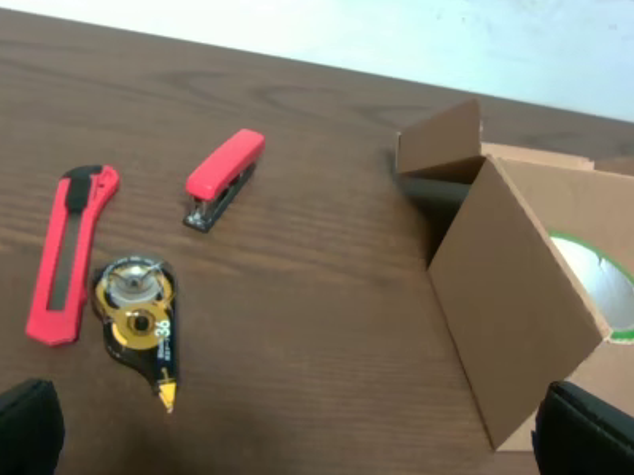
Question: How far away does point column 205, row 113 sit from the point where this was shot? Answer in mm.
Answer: 462 mm.

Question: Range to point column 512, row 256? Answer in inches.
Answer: 10.9 in.

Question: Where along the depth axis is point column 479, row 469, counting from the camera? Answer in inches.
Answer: 10.5 in.

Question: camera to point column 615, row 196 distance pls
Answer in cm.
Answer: 35.4 cm.

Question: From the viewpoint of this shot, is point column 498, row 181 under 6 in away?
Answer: Nope.

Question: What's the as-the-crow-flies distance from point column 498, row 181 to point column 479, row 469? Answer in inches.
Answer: 6.1 in.

